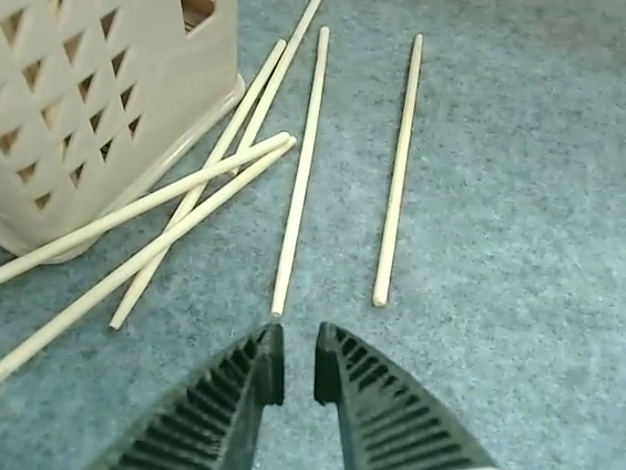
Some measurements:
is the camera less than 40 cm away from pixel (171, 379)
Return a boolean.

True

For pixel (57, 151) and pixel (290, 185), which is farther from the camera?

Pixel (290, 185) is deeper.

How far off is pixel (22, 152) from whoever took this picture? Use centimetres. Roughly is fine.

It's 16 cm away.

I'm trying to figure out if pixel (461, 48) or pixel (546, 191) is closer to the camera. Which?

That would be pixel (546, 191).

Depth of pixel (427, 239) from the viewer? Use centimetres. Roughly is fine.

I'd say 23 cm.

